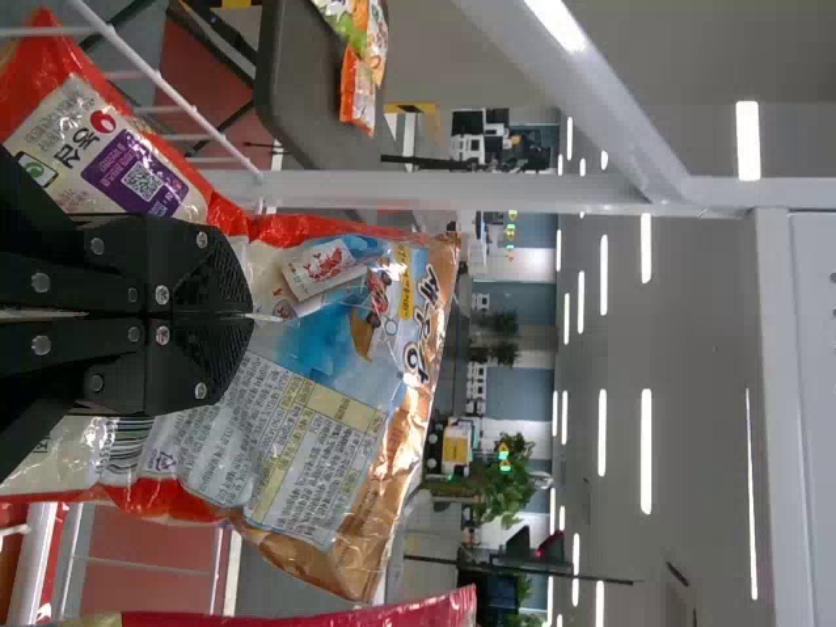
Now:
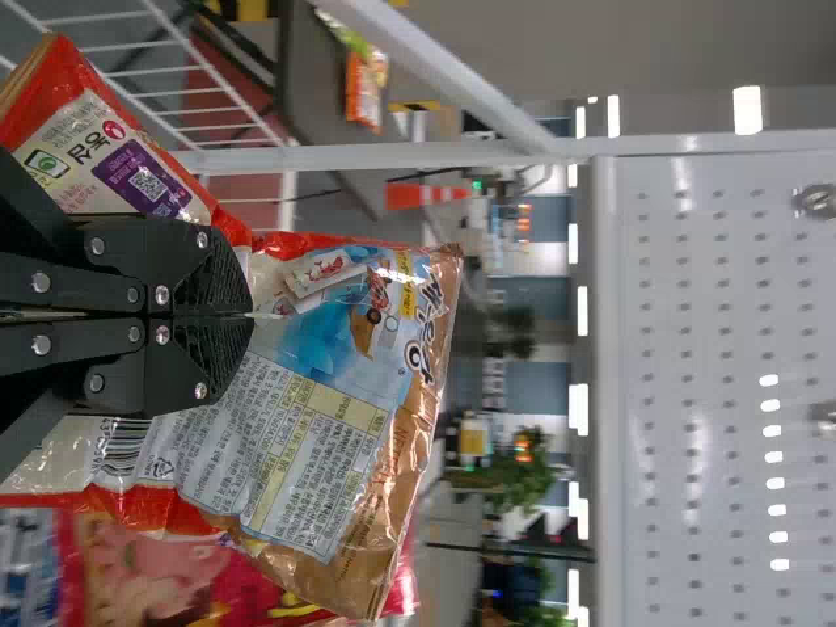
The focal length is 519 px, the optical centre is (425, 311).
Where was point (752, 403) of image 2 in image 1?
out of view
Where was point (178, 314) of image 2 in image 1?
on the gripper
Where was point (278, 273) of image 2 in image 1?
moved
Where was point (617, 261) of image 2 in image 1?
[796, 377]
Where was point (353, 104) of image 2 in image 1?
[347, 103]
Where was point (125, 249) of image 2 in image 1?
on the gripper
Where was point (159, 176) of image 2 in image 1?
moved
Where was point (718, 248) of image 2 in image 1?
out of view
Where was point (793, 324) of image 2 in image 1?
out of view
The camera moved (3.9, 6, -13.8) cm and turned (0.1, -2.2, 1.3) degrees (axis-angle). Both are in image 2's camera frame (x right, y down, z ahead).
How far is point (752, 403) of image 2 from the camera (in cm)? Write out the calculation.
Same point in image 1: out of view, so can't triangulate
Estimated depth ~ 33.1 cm
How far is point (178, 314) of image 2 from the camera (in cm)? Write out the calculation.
Same point in image 1: it moves with the camera, so can't triangulate
Estimated depth ~ 13.7 cm
